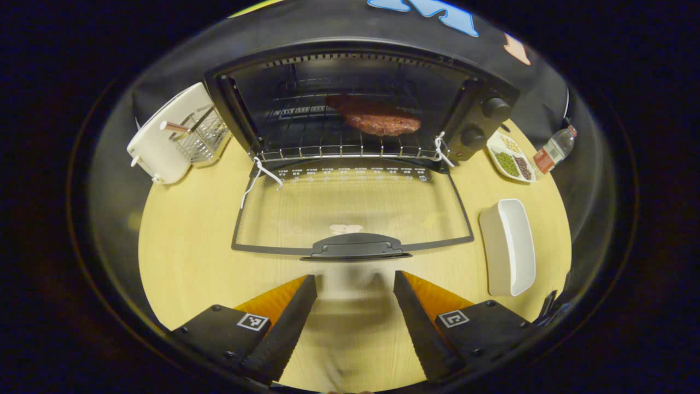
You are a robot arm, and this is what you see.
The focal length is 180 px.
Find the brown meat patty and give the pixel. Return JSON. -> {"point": [377, 117]}
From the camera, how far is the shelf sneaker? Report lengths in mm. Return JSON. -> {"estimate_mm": null}
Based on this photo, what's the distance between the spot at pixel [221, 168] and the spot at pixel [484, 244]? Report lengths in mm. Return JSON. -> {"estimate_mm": 449}
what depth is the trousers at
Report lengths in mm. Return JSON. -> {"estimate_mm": null}
